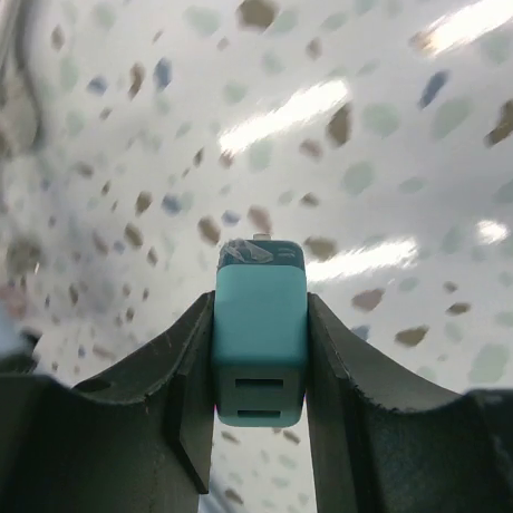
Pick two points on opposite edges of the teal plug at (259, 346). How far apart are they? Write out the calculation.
Actual size ≈ 5.6 cm
Edge pixels: (259, 241), (259, 426)
Apparent size = 426 − 241 = 185 px
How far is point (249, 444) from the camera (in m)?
0.344
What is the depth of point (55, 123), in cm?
32.0
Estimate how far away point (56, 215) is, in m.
0.360
